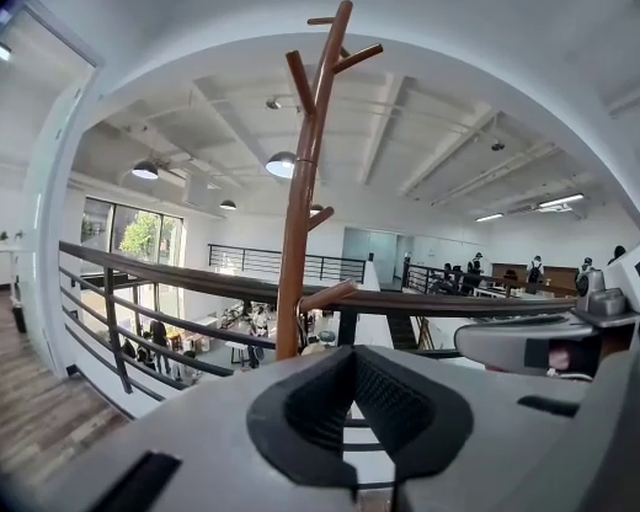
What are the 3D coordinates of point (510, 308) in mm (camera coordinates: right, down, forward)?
(796, 228, 531)

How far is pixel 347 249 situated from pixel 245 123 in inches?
186.16

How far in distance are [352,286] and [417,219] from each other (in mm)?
6777

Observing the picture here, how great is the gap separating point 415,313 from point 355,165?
213.76 inches

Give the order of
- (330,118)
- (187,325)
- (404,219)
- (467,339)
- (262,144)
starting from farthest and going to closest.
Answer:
(404,219) → (262,144) → (330,118) → (187,325) → (467,339)

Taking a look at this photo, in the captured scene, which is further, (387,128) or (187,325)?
(387,128)

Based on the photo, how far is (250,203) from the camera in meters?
6.340

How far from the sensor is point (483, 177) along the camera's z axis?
11.854ft

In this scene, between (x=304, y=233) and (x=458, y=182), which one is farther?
(x=458, y=182)

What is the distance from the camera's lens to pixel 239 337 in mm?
735

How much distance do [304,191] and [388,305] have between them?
1.716ft

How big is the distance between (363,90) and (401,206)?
4257mm

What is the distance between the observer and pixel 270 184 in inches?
242.17

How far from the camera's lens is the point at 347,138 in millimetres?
3922

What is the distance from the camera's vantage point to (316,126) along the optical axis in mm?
241

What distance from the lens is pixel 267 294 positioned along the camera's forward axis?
673 mm

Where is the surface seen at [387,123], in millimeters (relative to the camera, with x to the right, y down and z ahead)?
(1266, -2681, 3105)

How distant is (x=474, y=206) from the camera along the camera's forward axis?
17.201ft

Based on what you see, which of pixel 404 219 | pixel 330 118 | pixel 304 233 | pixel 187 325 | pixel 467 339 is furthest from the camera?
pixel 404 219

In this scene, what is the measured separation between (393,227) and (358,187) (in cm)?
182.0

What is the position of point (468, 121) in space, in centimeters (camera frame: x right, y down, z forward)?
(275.6, -266.1, 242.2)

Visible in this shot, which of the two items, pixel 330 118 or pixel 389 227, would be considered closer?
pixel 330 118

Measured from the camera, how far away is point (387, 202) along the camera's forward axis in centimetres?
599.9
